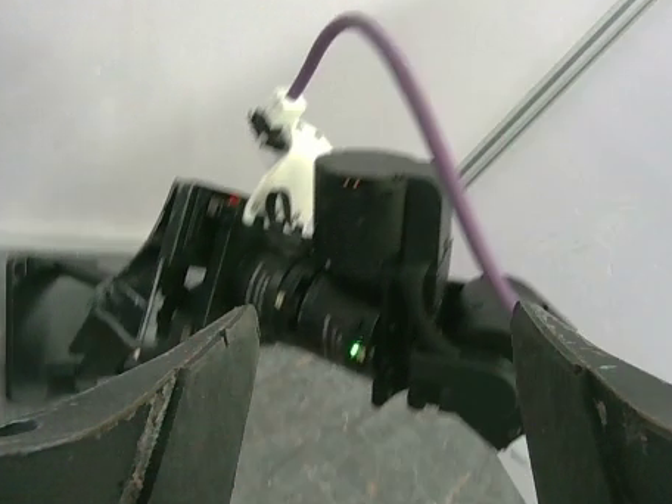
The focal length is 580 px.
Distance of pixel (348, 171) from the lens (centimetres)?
27.3
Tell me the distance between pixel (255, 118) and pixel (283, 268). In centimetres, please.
9.9
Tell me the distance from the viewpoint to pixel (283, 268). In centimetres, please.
32.9
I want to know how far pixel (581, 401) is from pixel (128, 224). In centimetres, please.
66.0
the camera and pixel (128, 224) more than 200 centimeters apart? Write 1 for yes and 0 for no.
0
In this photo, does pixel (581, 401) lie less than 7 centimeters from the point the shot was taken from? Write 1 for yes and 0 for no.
0
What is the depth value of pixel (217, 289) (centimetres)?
33.8
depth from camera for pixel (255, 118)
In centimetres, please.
36.1
